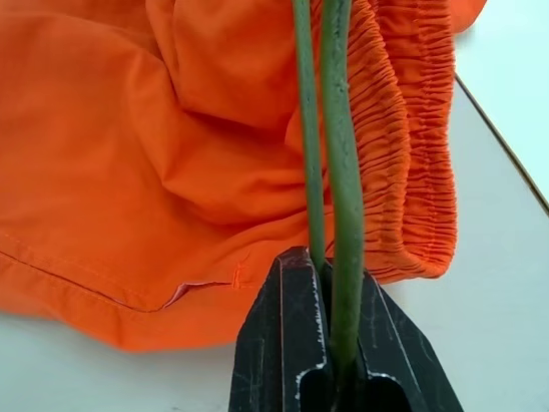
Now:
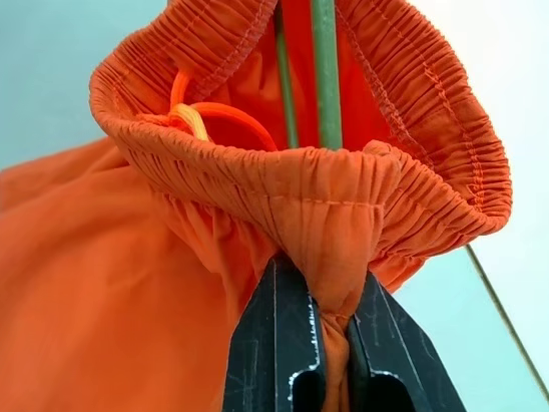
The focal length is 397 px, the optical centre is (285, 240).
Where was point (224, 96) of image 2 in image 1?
out of view
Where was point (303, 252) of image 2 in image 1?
moved
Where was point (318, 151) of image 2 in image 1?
moved
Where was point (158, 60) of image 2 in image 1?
out of view
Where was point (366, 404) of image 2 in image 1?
on the gripper
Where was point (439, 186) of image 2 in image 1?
moved
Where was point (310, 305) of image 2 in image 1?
on the gripper
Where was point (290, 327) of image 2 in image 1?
on the gripper
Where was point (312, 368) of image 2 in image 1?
on the gripper
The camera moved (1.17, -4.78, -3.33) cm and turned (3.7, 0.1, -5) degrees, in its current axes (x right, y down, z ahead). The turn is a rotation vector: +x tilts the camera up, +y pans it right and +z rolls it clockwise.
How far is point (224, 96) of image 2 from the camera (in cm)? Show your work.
In image 1: out of view, so can't triangulate
Depth ≈ 12.9 cm
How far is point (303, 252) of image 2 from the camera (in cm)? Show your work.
In image 1: it moved, so can't triangulate
Depth ≈ 6.8 cm
